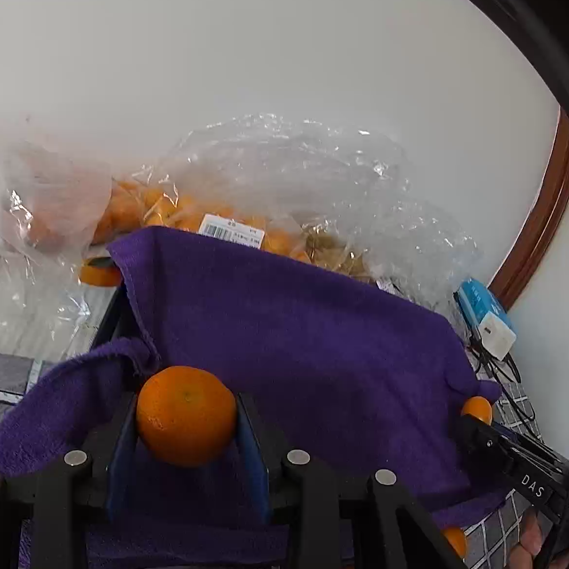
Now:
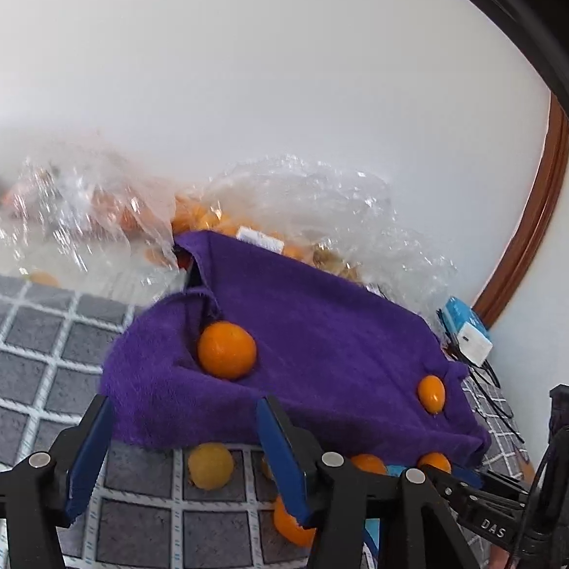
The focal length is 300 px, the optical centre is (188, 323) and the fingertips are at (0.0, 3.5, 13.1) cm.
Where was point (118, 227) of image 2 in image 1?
[31, 243]
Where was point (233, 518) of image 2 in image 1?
out of view
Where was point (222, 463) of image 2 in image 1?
out of view
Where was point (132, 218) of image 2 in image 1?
[48, 228]
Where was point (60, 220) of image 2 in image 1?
out of view
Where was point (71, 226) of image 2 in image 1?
out of view
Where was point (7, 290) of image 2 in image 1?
out of view
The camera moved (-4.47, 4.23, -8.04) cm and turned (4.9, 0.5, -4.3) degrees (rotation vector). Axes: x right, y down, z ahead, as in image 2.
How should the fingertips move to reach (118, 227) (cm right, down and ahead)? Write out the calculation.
In image 1: (31, 243)
Lens distortion: too large to triangulate
Depth ≈ 26.0 cm
Right of the camera ≈ -6.4 cm
Down from the camera ≈ -8.8 cm
From the fingertips = (right, down, depth) - fingertips = (-6.4, -8.8, 26.0) - (0.0, 3.5, 13.1) = (-6.4, -12.3, 12.9) cm
Between the fingers? no
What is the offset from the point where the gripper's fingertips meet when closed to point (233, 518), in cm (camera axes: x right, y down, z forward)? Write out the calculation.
In image 1: out of view, so can't triangulate
Depth ≈ 13.6 cm
Right of the camera ≈ 2.4 cm
Down from the camera ≈ 10.5 cm
From the fingertips = (right, down, depth) - fingertips = (2.4, 10.5, 13.6) - (0.0, 3.5, 13.1) = (2.4, 7.0, 0.5) cm
Between the fingers? no
